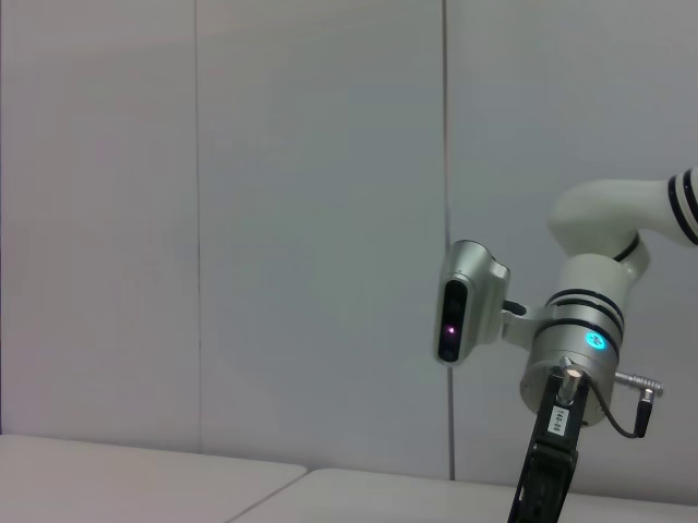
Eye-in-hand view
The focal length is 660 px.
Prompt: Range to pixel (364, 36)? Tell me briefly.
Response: Maybe 88.3 cm.

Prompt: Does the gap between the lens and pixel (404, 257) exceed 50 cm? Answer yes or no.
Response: yes

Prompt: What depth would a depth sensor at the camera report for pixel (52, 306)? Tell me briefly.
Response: About 105.4 cm from the camera.

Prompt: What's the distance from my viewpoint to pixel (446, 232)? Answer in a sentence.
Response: That's 83.8 cm.

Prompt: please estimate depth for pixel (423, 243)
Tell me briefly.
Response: About 85.0 cm.

